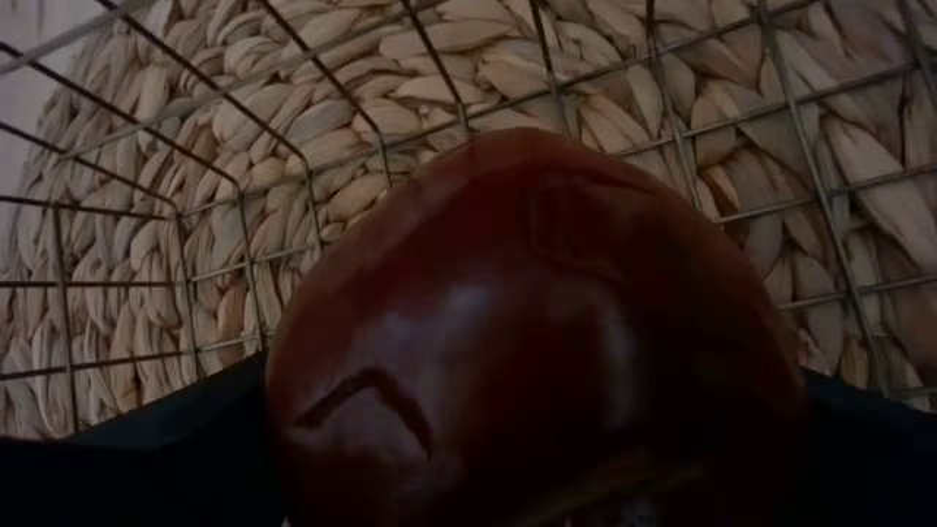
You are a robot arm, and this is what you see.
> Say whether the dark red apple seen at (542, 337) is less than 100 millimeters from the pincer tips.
Yep.
